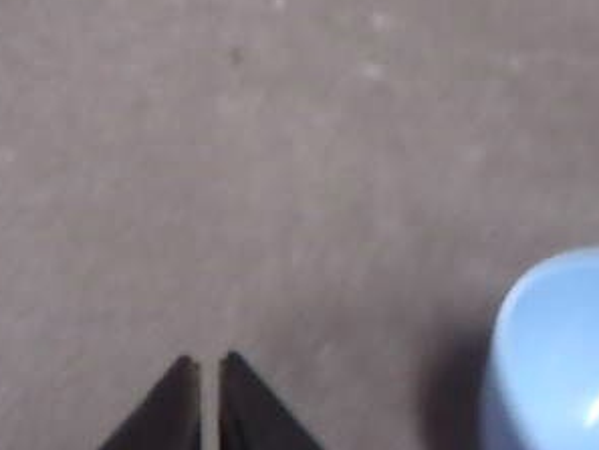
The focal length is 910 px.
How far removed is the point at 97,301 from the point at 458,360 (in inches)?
5.03

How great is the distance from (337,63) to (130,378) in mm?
268

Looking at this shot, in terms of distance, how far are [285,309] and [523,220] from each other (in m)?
0.14

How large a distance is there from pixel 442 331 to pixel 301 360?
0.06m

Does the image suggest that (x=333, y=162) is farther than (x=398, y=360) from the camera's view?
Yes

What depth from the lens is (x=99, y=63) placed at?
0.44 metres

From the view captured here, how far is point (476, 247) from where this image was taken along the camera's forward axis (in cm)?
39.0

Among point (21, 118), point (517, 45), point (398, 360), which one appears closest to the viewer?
point (398, 360)

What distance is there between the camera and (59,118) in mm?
387

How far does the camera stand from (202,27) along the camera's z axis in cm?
49.5

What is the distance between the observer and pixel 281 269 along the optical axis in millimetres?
345

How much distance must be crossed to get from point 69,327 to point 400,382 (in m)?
0.11

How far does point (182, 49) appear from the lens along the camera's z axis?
1.539 feet

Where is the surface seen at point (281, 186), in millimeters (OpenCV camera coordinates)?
(-8, -16, 389)

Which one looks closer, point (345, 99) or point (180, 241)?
point (180, 241)

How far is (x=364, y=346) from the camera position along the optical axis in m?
0.32

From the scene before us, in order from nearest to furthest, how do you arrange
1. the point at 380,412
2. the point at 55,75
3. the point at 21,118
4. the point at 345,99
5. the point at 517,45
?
1. the point at 380,412
2. the point at 21,118
3. the point at 55,75
4. the point at 345,99
5. the point at 517,45

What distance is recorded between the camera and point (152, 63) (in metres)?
0.45

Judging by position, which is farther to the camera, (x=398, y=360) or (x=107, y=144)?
(x=107, y=144)

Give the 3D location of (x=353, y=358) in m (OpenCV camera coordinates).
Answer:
(0.018, 0.045, 0.318)

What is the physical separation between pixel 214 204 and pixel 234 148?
0.05 m

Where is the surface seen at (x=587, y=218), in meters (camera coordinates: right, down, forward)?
(0.130, -0.003, 0.431)

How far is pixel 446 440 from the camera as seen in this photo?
0.991ft
